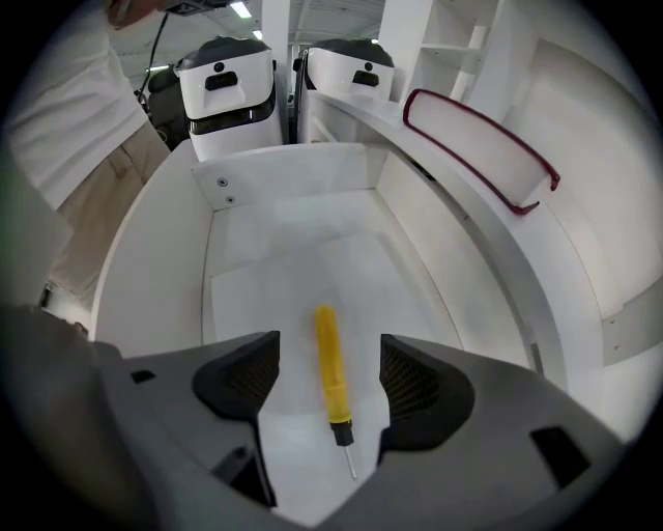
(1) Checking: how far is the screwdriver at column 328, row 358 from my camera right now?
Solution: That's 115mm.
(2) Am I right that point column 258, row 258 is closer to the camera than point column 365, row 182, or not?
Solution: yes
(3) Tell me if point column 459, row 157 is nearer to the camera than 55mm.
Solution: no
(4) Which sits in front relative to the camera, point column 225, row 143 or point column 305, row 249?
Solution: Point column 305, row 249 is nearer the lens.
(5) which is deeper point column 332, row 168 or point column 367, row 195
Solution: Farther: point column 367, row 195
